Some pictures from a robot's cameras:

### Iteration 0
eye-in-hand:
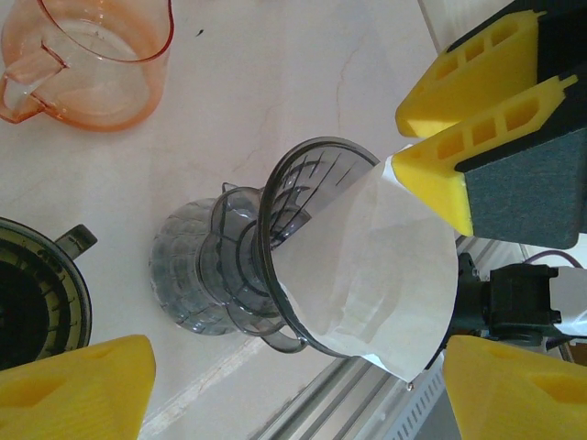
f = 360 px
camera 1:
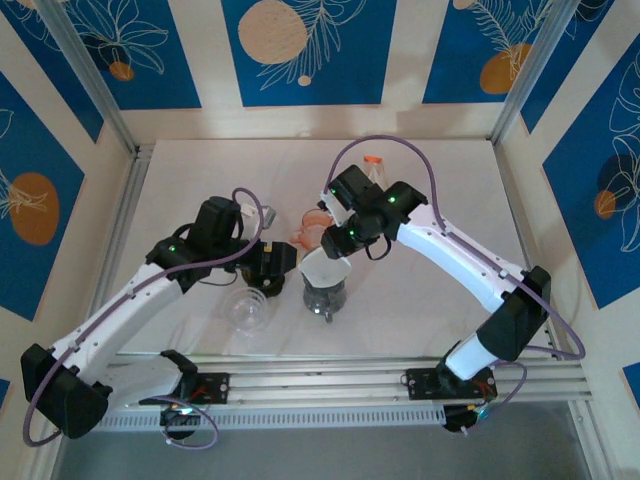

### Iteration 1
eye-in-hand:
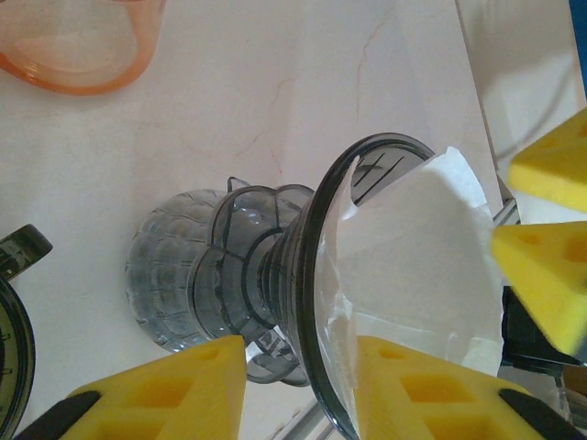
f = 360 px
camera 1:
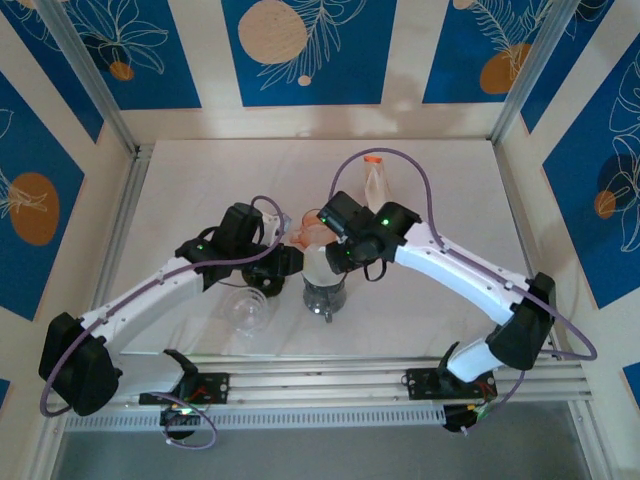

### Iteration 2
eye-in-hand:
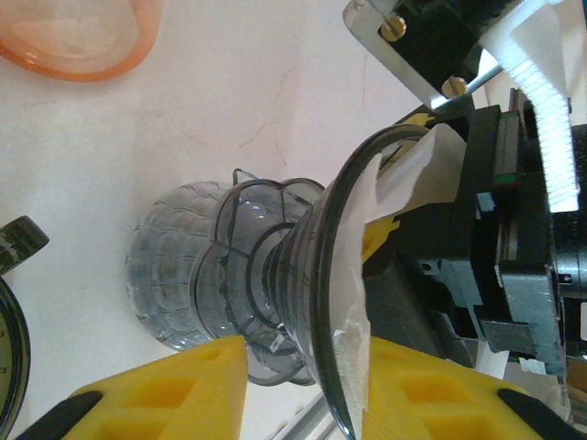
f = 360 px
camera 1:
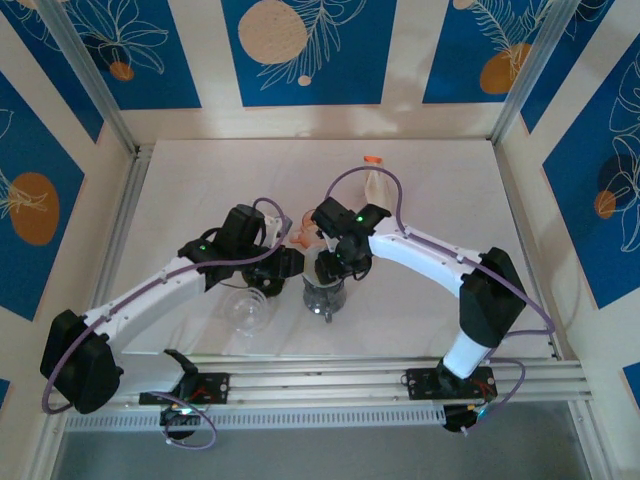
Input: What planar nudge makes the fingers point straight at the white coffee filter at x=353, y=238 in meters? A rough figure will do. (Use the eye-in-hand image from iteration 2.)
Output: right: 0.01 / up: 0.03
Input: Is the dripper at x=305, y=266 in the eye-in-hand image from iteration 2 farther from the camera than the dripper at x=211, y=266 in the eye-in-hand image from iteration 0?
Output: no
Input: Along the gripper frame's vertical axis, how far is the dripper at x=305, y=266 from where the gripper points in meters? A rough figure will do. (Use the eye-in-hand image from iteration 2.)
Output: up: 0.02
